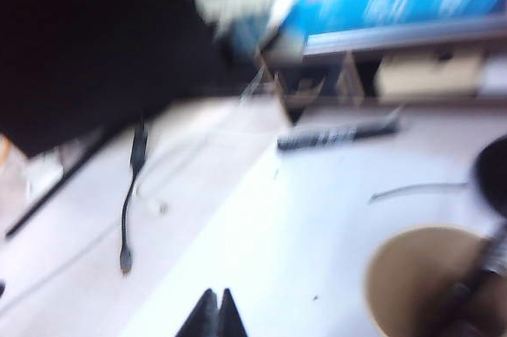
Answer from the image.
Operator: From the fingertips, how far forward (along the gripper axis) is the cup? (Unit: mm) Just the number.
Robot: 89
Operator: The gripper needs to line up with the cup; what side-to-side move does that take? (Unit: mm)
Robot: right by 93
